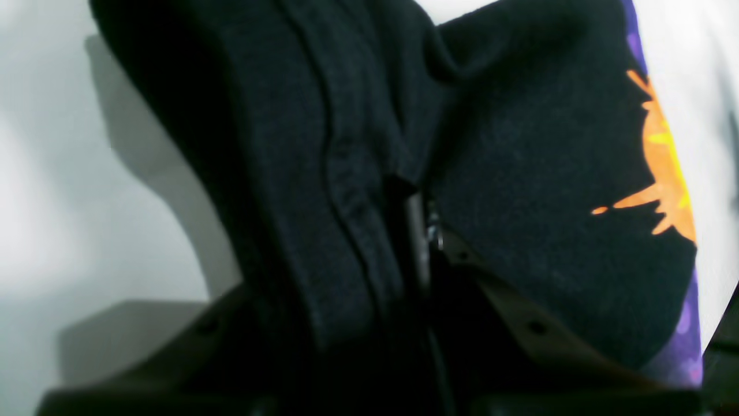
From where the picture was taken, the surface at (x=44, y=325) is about 8.1 cm away.
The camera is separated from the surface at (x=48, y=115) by 8.1 cm.
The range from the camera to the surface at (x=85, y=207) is 8.5 cm.
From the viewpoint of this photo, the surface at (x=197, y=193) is 9.3 cm away.
